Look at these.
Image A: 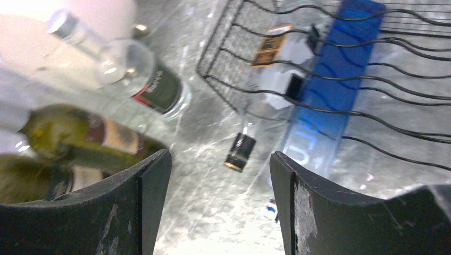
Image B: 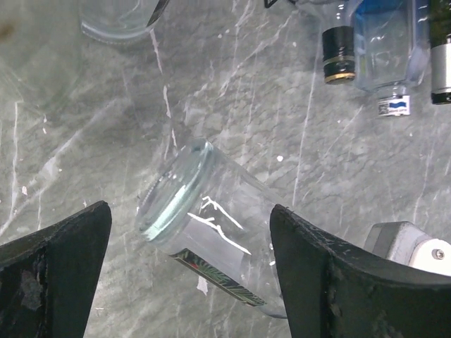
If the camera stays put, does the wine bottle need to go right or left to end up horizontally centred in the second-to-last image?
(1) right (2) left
1
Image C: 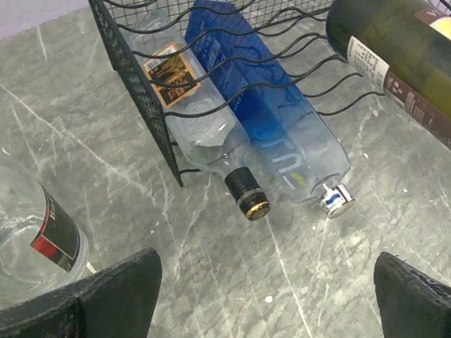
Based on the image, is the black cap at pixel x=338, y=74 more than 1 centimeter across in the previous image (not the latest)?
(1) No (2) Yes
2
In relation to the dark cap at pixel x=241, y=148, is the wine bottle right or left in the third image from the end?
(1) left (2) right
1
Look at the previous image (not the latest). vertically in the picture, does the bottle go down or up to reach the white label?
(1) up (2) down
2
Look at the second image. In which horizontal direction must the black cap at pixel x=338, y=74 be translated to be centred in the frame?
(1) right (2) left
2
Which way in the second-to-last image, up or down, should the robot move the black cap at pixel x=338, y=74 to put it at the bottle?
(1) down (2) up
2
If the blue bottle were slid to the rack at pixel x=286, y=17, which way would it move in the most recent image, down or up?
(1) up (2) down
1
